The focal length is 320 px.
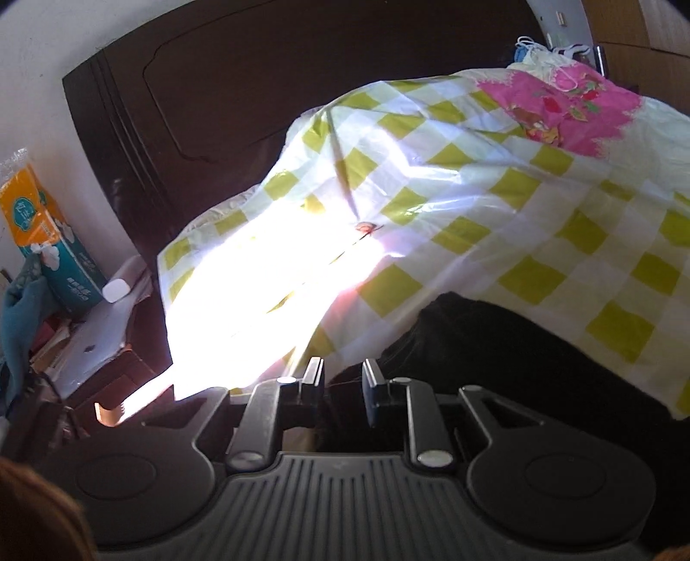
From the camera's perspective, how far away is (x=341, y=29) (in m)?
0.592

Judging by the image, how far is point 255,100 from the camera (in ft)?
1.955

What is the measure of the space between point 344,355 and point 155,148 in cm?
59.0

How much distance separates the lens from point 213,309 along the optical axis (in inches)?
16.28

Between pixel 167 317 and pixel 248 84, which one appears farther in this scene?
pixel 248 84

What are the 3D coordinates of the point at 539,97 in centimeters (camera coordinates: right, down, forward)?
(44.9, -44.1, 52.6)

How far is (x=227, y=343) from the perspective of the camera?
37.2cm

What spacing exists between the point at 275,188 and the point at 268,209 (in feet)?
0.160

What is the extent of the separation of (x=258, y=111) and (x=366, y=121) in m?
0.277

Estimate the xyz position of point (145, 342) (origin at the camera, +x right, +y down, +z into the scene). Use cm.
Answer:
(-34.4, 8.8, 48.8)

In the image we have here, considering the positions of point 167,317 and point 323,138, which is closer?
point 167,317

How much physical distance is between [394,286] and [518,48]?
1.085m

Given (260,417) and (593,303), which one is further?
(593,303)

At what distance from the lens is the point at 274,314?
0.387m

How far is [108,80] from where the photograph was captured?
0.438 meters

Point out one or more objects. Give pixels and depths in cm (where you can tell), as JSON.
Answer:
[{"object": "bedside table", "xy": [98, 335], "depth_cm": 51.5}, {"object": "tissue pack", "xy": [46, 233]}, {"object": "dark wooden headboard", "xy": [258, 85], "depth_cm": 58.4}, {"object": "pants", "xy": [516, 353], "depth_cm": 21.0}, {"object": "pink floral cloth", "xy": [560, 107], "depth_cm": 52.6}]

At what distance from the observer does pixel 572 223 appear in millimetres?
312

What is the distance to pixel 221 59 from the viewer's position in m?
0.532
